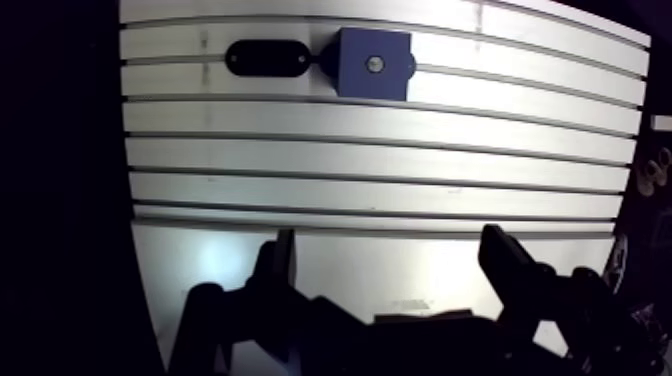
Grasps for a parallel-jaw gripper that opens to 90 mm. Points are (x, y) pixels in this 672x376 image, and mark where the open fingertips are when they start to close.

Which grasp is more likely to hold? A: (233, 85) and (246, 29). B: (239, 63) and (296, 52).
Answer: A

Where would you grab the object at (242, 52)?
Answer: [[265, 29], [268, 86]]

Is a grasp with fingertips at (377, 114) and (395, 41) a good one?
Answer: No

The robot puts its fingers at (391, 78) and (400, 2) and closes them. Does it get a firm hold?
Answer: No

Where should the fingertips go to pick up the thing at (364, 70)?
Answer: [[374, 25], [374, 101]]

